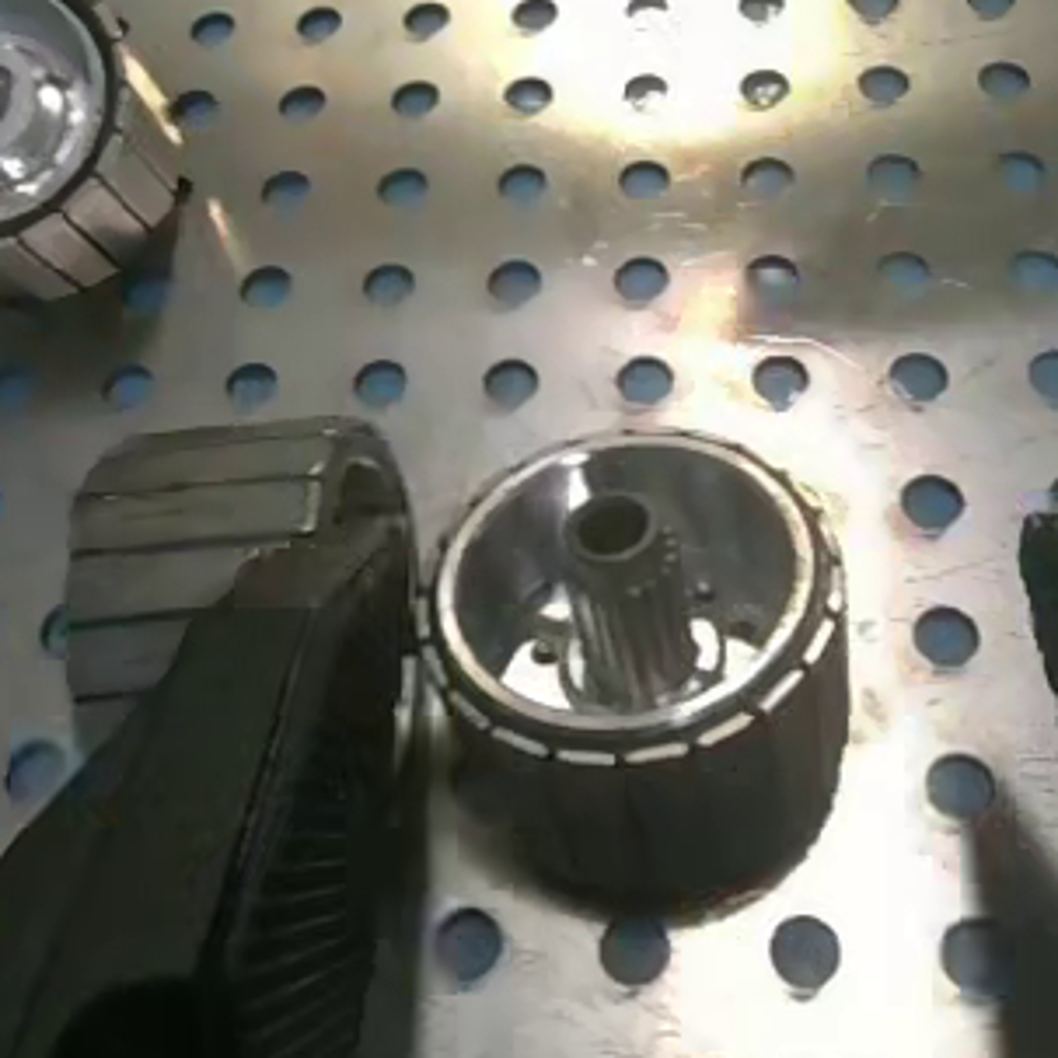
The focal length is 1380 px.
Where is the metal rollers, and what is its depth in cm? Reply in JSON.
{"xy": [626, 644], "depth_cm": 10.3}
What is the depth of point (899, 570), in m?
0.13
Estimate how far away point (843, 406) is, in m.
0.14
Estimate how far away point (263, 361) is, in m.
0.15
